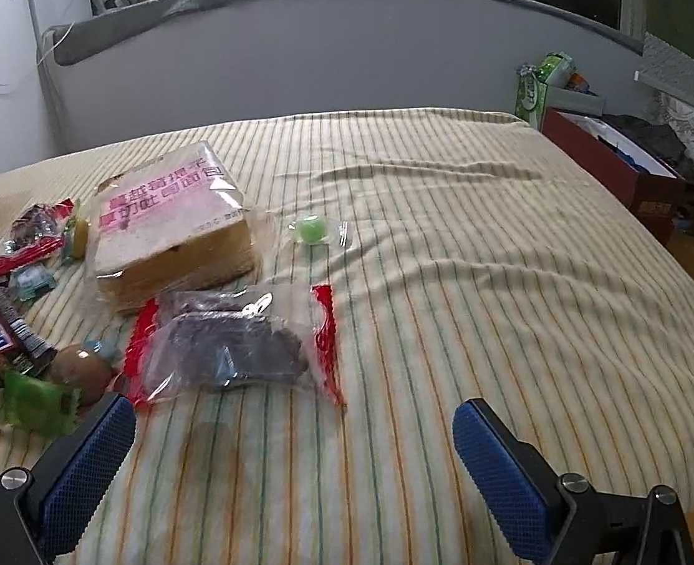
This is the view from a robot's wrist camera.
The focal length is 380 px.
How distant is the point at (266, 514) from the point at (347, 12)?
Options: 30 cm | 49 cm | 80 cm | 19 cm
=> 80 cm
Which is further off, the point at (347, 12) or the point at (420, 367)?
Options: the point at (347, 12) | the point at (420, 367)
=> the point at (347, 12)
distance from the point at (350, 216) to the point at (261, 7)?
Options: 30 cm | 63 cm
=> 63 cm
